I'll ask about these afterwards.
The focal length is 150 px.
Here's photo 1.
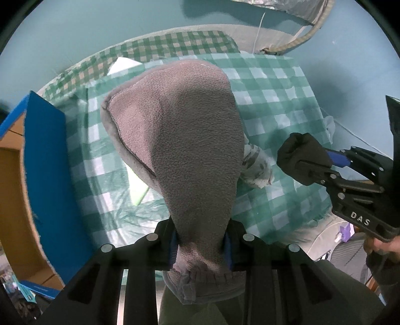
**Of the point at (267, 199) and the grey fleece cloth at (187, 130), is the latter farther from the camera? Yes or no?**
No

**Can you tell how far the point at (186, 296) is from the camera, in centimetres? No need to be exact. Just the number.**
9

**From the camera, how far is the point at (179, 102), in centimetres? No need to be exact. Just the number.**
9

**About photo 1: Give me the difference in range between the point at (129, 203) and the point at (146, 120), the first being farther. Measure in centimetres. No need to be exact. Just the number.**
12

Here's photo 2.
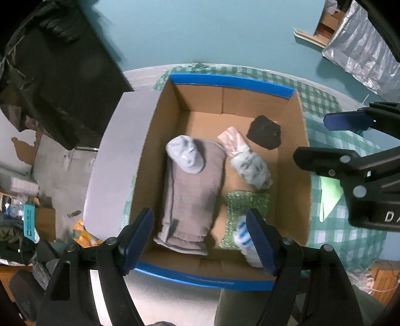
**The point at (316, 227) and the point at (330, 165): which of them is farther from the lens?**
point at (316, 227)

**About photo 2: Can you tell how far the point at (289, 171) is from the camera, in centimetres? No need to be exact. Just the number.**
23

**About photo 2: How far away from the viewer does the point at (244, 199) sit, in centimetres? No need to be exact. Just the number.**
26

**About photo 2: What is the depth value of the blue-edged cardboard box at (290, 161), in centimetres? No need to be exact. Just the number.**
23

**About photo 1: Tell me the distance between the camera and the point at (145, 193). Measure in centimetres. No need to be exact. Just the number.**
22

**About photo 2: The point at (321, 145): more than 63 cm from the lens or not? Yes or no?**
No

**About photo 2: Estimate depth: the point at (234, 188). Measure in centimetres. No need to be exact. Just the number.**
28

